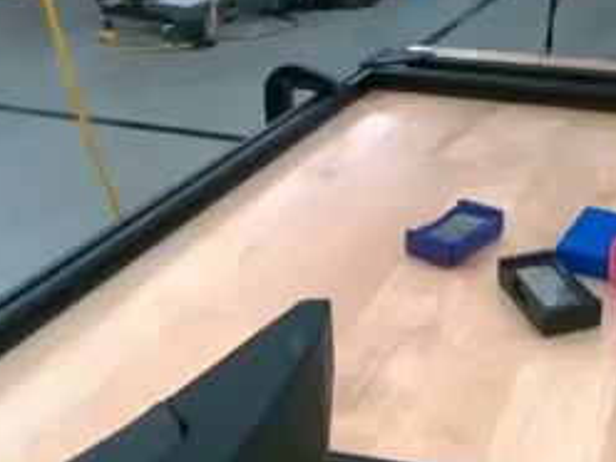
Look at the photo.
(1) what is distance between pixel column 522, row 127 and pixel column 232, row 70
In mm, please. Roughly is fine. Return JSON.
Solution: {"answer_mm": 3390}
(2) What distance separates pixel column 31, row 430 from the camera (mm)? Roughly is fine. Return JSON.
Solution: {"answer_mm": 391}
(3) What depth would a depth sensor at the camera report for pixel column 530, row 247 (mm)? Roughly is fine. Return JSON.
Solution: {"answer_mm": 502}
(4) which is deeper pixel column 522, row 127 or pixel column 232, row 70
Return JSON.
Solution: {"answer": "pixel column 232, row 70"}
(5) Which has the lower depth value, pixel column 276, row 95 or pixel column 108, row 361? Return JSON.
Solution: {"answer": "pixel column 108, row 361"}
